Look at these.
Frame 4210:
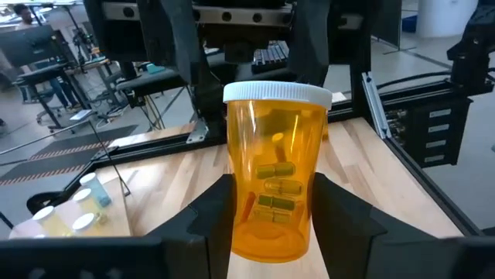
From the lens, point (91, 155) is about 284.1 cm away.
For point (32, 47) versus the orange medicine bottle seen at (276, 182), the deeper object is point (32, 47).
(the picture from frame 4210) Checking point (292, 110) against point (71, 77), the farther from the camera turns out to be point (71, 77).
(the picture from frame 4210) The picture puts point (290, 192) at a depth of 9.5 cm.
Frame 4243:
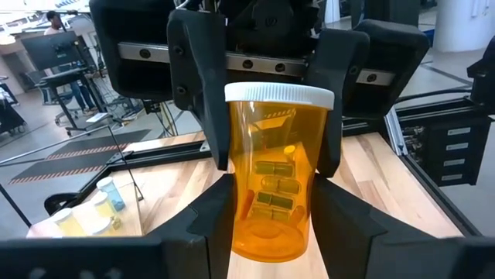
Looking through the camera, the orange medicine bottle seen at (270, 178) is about 9.3 cm away.
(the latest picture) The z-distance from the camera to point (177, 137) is 81.5 cm.
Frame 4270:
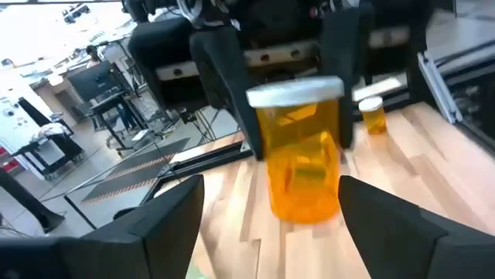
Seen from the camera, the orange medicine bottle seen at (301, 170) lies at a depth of 11.6 cm.
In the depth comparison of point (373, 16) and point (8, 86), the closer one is point (373, 16).
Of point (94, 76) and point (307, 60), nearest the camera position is point (307, 60).
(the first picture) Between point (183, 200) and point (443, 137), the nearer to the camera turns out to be point (183, 200).
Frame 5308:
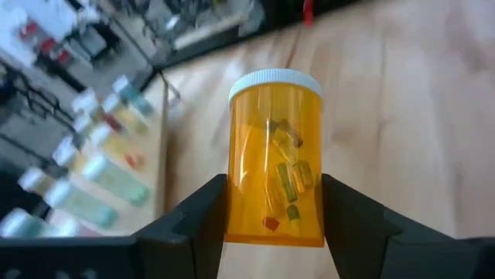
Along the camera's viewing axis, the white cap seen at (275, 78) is 9.9 cm out.
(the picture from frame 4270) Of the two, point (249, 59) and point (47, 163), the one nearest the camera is point (249, 59).
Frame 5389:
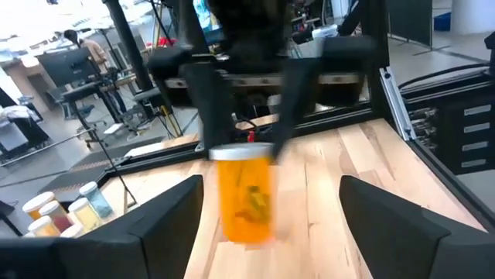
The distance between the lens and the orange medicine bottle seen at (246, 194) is 17.8 cm.
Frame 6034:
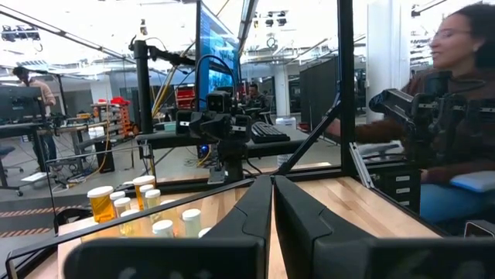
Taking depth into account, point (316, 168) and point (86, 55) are 438.4 cm apart.
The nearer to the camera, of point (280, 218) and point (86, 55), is point (280, 218).
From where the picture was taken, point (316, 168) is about 66.3 cm away.
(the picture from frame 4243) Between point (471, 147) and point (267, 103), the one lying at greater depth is point (471, 147).
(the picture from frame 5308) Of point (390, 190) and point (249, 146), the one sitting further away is point (390, 190).
